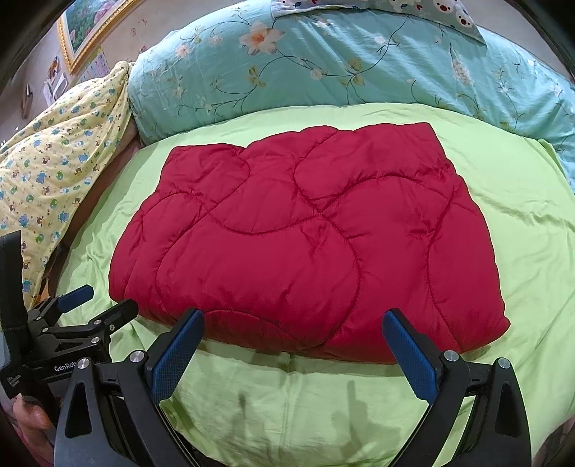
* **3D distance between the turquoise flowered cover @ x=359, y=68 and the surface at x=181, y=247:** 22 in
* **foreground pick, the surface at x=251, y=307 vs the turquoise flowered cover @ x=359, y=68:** The surface at x=251, y=307
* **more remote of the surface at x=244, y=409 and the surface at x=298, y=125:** The surface at x=298, y=125
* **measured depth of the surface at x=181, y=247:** 9 in
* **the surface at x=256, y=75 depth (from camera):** 18 in
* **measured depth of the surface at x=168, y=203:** 11 in
